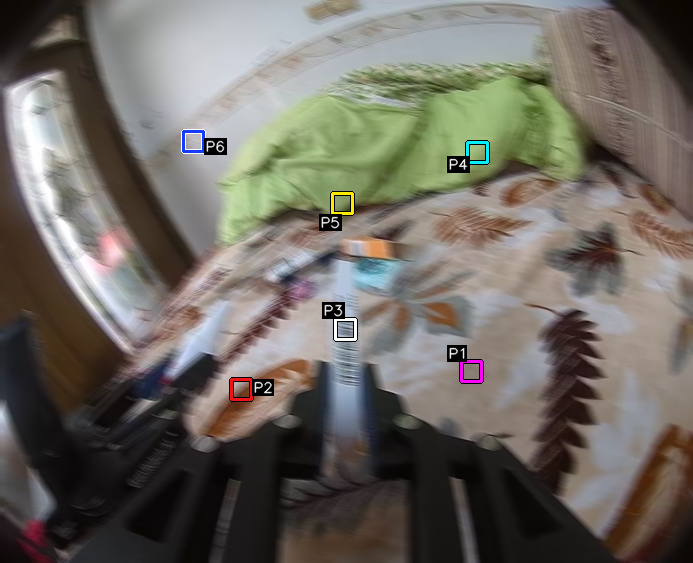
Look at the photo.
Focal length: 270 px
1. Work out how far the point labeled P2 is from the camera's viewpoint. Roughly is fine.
11 inches.
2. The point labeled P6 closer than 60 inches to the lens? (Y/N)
Y.
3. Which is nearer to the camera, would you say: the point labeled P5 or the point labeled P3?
The point labeled P3.
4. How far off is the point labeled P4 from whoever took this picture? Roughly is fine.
18 inches.
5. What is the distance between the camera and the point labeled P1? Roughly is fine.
8 inches.
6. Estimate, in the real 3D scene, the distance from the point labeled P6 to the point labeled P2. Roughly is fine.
43 inches.
